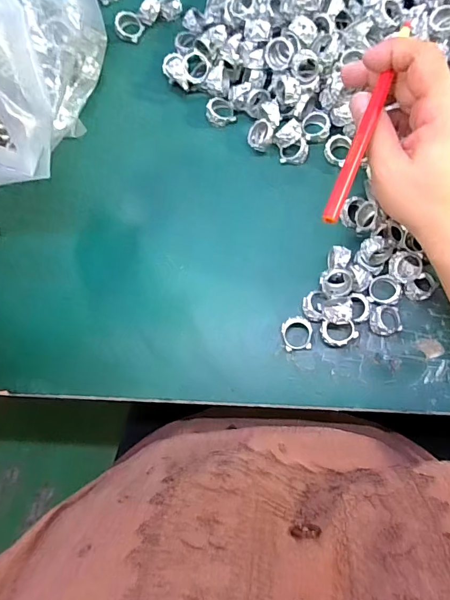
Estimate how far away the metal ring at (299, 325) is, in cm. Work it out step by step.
Edges: (296, 316), (296, 351)
Real size ≈ 2.7 cm
Apparent size = 351 − 316 = 35 px
Focal length ≈ 410 px
Depth = focal length × real size / apparent size = 410 × 2.7 / 35 = 31.6 cm
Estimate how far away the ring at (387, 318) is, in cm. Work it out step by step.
Edges: (368, 321), (401, 321)
Real size ≈ 2.5 cm
Apparent size = 401 − 368 = 33 px
Depth = focal length × real size / apparent size = 410 × 2.5 / 33 = 31.1 cm
